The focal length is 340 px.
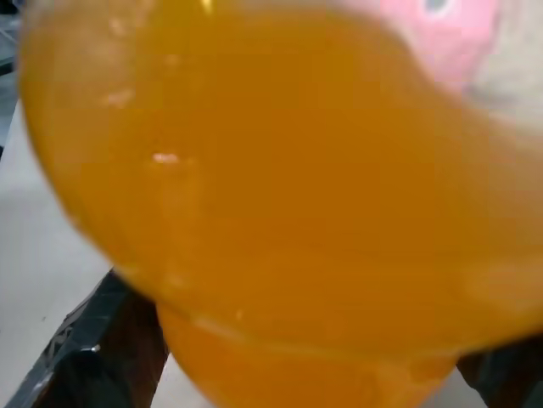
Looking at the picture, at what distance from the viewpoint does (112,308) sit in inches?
2.35

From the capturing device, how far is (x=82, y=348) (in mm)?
56

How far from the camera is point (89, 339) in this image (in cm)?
5.7

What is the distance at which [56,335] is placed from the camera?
59 mm

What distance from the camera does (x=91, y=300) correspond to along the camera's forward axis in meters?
0.062

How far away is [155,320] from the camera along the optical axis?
6.9 centimetres

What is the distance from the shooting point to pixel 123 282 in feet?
0.210

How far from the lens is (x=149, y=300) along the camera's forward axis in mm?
67
